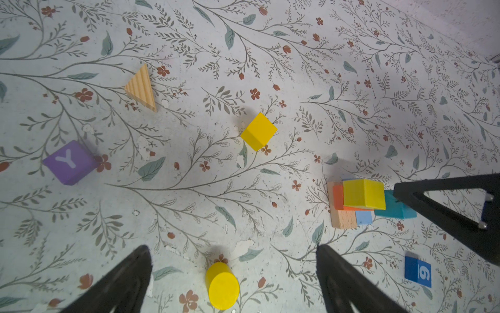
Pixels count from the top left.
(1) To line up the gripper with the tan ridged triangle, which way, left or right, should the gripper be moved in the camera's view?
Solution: Left
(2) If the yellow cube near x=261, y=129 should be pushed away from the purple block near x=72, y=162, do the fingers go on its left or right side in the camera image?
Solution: Left
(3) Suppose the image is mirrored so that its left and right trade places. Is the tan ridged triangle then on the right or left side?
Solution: Right
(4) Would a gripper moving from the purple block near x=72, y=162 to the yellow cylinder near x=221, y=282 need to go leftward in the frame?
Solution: No
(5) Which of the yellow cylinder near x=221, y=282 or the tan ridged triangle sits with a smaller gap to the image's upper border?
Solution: The tan ridged triangle
